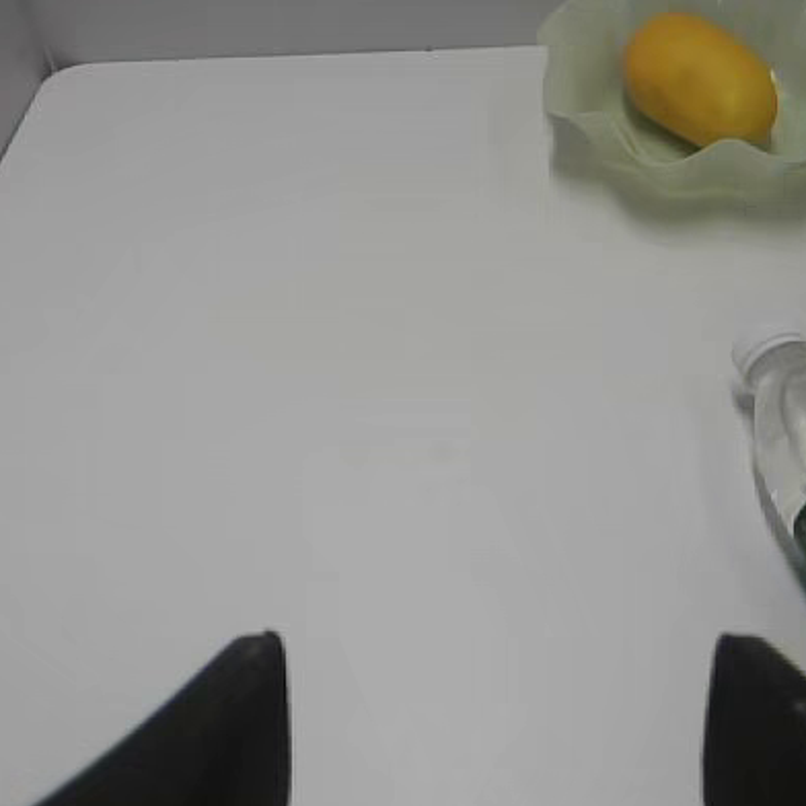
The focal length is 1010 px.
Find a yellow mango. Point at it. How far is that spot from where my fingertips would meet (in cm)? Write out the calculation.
Where the fingertips would meet: at (489, 704), depth ≈ 12.0 cm
Yellow mango: at (691, 77), depth ≈ 56.5 cm
Ahead = object depth − fingertip depth = 56.5 − 12.0 = 44.5 cm
Right of the fingertips ≈ 12.1 cm
Down from the fingertips ≈ -23.2 cm
Distance = √(ahead² + right² + down²) = √(44.5² + 12.1² + (-23.2)²) = 51.6 cm
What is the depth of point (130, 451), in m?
0.466
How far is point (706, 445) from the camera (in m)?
0.452
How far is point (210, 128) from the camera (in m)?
0.641
